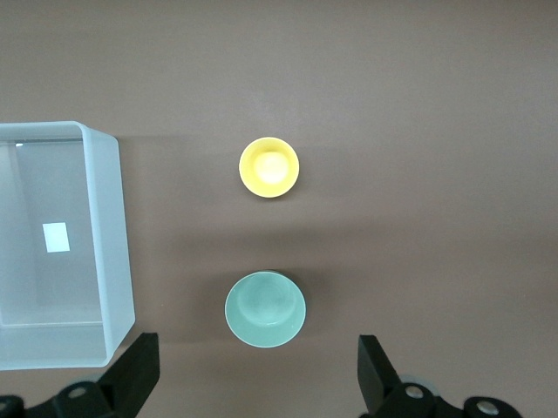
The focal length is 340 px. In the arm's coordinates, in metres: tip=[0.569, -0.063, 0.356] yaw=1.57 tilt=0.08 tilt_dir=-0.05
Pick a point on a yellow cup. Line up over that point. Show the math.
Yellow cup: at (269, 168)
Where the gripper would land: (276, 213)
Offset right in the picture ≈ -0.007 m
Offset up in the picture ≈ 0.069 m
Picture right, in the arm's axes = (cos(yaw), sin(yaw)) = (cos(1.57), sin(1.57)) = (0.001, 1.000)
Picture up, in the arm's axes = (-sin(yaw), cos(yaw)) = (-1.000, 0.001)
Move = offset right × picture right + offset up × picture up = -0.007 × (0.001, 1.000) + 0.069 × (-1.000, 0.001) = (-0.069, -0.007) m
Target = tip + move = (0.569, -0.063) + (-0.069, -0.007) = (0.500, -0.070) m
Distance to move = √((-0.069)² + (-0.007)²) = 0.069 m
Lined up already (within 0.02 m)? 0.069 ≥ 0.02, so no
